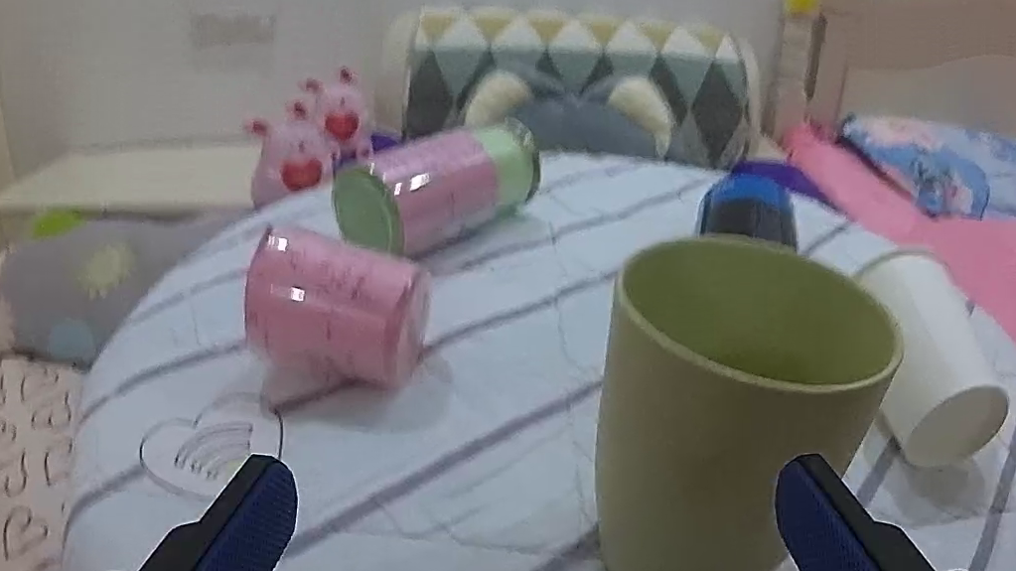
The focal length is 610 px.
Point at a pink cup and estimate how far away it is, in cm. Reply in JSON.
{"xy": [327, 304], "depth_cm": 24.0}
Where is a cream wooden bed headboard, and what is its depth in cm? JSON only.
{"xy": [1011, 58], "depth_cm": 114.5}
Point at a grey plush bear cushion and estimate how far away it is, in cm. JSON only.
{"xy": [68, 291], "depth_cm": 88.8}
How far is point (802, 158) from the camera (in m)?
1.179
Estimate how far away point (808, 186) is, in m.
1.005
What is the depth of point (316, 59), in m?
1.295
